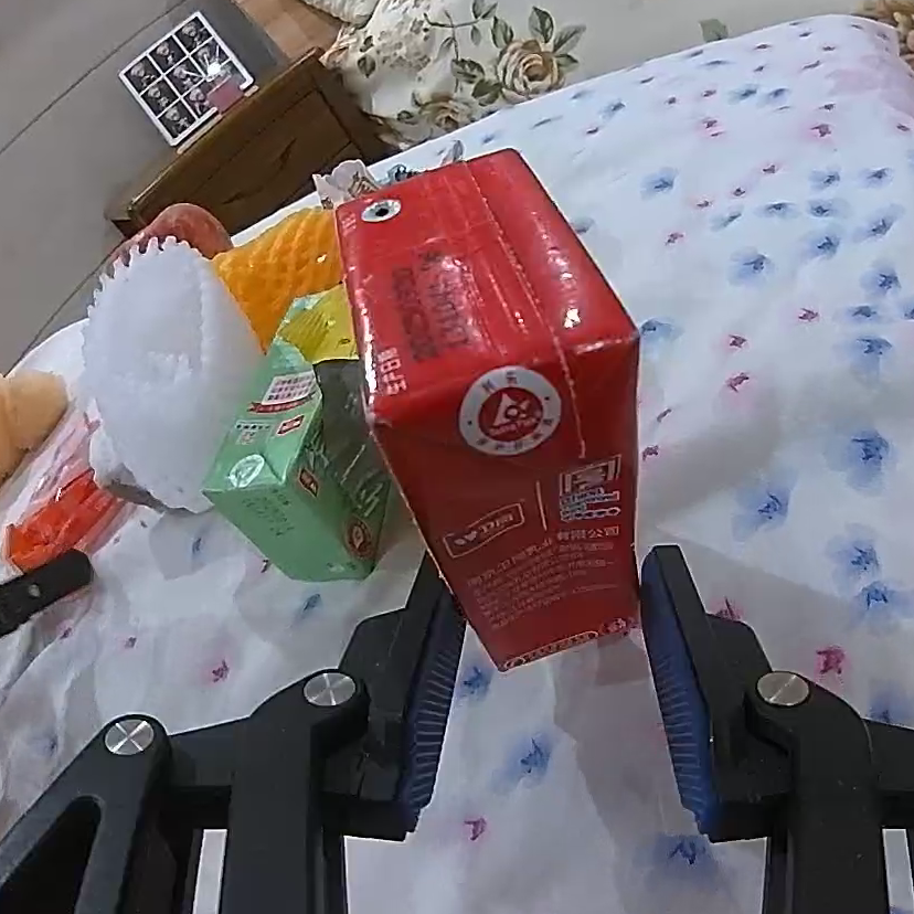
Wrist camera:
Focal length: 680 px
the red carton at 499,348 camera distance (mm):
74
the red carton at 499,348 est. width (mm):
30
